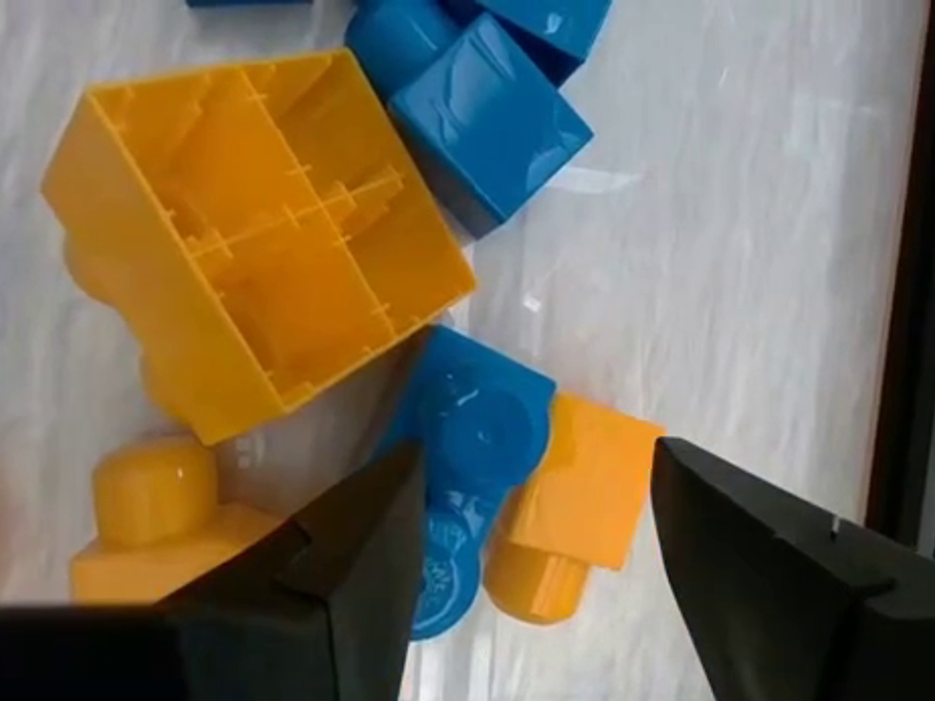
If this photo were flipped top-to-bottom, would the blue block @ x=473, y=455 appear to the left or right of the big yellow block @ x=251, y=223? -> right
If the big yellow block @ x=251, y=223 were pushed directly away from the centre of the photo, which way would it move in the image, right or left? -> left
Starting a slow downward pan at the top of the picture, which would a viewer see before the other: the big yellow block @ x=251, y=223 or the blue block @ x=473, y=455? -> the big yellow block
